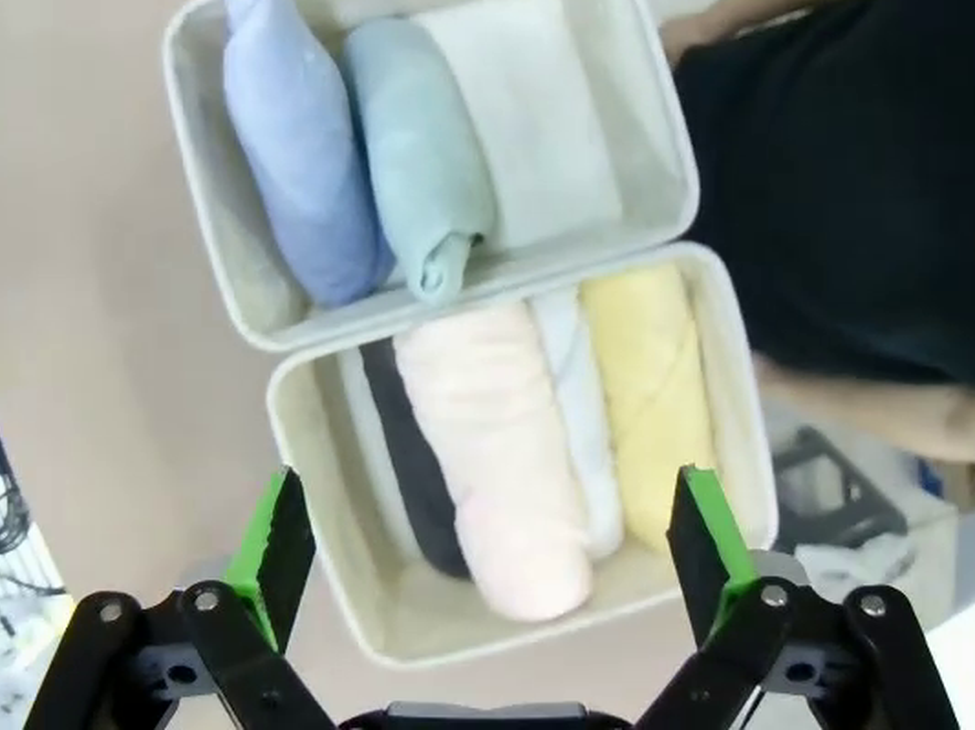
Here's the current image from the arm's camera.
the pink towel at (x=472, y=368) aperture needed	7.5 centimeters
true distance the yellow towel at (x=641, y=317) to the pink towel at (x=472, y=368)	12.9 centimeters
